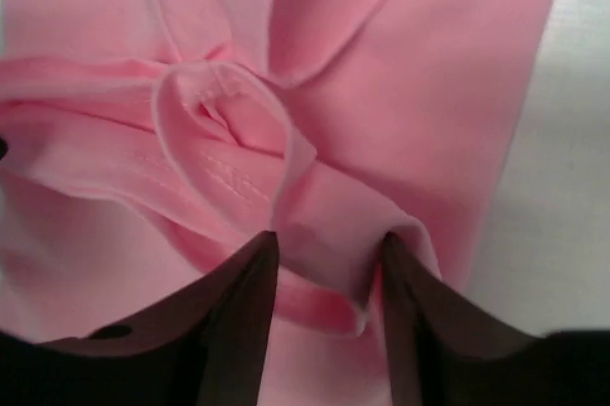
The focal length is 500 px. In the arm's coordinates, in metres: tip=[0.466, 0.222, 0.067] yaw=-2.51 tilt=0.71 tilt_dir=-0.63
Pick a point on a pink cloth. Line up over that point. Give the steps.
Pink cloth: pixel (294, 57)
Spot straight below the gripper: (331, 239)
Gap right in the image ~ -0.023 m
Gap up in the image ~ 0.057 m
Image right, in the arm's axes = (cos(yaw), sin(yaw)) = (cos(-2.51), sin(-2.51)) = (-0.807, -0.590)
Image up, in the arm's axes = (-sin(yaw), cos(yaw)) = (0.590, -0.807)
Move = gap right * image right + gap up * image up = -0.023 * (-0.807, -0.590) + 0.057 * (0.590, -0.807) = (0.052, -0.032) m
New position = tip + move = (0.466, 0.222) + (0.052, -0.032) = (0.518, 0.190) m
Length of the move = sqrt(0.052**2 + (-0.032)**2) = 0.061 m
Lined up already (within 0.02 m)? 0.061 >= 0.02, so no
